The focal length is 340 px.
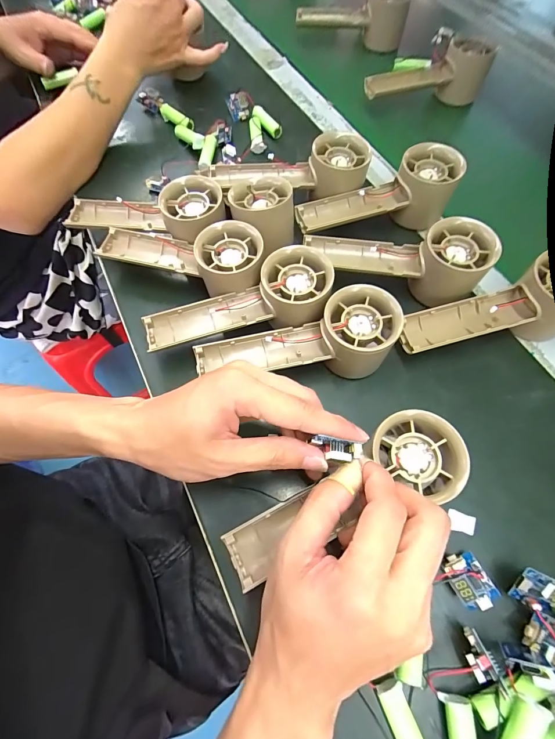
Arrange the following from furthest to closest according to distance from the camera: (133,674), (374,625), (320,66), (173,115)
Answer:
(320,66) > (173,115) > (133,674) > (374,625)

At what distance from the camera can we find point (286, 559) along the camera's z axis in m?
0.170

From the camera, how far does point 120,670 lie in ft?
0.956

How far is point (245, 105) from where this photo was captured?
42.8 cm

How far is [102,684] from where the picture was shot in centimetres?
28.2

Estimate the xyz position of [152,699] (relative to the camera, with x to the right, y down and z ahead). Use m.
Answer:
(-0.110, 0.291, 0.299)

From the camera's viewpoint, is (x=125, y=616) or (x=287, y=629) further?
(x=125, y=616)

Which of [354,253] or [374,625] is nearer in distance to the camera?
[374,625]

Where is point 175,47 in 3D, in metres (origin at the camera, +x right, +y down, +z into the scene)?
(-0.125, -0.396, 0.417)

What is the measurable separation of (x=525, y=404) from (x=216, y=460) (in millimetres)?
249

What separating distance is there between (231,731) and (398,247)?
352 millimetres

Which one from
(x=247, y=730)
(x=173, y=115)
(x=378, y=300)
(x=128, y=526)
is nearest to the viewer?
(x=247, y=730)

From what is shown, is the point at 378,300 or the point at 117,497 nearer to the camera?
the point at 378,300

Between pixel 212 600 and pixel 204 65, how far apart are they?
642 mm

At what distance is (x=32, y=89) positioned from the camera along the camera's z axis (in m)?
0.525

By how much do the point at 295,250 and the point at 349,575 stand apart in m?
0.229

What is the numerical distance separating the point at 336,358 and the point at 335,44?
1.913 ft

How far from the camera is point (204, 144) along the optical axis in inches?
15.77

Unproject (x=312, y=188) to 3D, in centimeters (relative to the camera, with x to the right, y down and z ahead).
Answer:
(3.4, -18.1, 33.8)

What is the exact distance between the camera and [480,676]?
0.197 metres

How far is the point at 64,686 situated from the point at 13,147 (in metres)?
0.488

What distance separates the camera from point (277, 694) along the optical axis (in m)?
0.166

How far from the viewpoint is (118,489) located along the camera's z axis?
384mm
